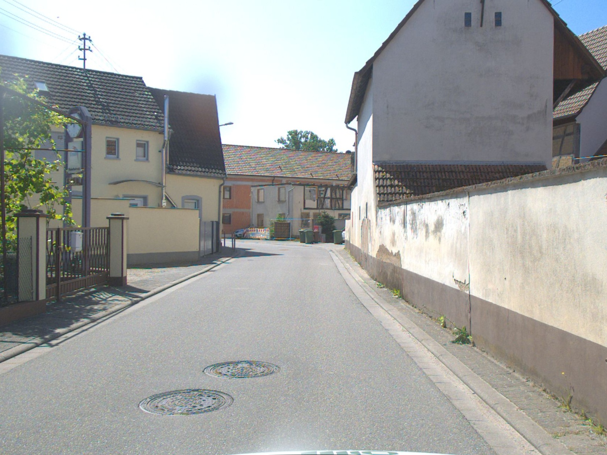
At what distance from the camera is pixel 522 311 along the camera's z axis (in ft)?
20.1

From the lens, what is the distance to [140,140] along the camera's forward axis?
30208 mm

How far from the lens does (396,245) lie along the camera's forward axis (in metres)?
13.5

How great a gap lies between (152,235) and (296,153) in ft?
180

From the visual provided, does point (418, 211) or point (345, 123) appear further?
point (345, 123)

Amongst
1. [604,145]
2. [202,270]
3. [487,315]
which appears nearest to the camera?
[487,315]

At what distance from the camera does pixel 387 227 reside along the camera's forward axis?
48.3 ft

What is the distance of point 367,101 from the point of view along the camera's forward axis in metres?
19.5

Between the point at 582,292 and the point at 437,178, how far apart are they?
11.9 m

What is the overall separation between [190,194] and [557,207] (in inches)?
1096

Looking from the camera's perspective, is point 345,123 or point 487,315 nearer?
point 487,315

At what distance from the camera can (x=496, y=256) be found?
6849 millimetres

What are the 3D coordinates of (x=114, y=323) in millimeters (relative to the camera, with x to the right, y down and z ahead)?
(-3123, 1511, 10172)

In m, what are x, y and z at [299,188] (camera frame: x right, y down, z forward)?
(-0.42, -3.67, 60.53)

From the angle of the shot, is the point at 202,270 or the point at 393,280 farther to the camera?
the point at 202,270

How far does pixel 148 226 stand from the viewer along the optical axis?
77.7 feet

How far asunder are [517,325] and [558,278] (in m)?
1.13

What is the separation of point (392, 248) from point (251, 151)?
6203cm

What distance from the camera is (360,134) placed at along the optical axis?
76.4ft

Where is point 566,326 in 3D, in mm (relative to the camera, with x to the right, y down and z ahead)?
(2215, 794, 5120)

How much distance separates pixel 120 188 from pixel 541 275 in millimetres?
26454

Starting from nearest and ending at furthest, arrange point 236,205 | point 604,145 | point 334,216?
1. point 604,145
2. point 334,216
3. point 236,205

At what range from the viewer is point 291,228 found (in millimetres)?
57161
